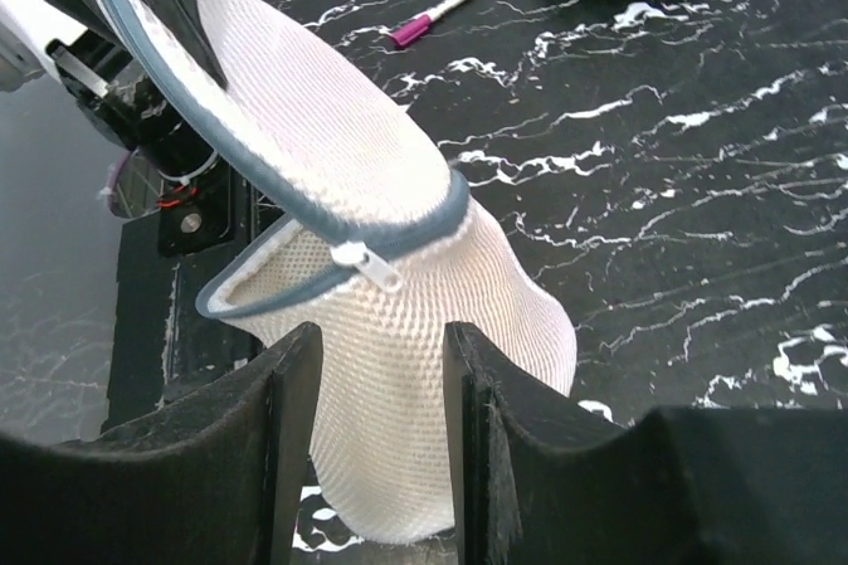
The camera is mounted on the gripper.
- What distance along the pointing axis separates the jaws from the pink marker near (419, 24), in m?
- 0.424 metres.
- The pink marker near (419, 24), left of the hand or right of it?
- Right.
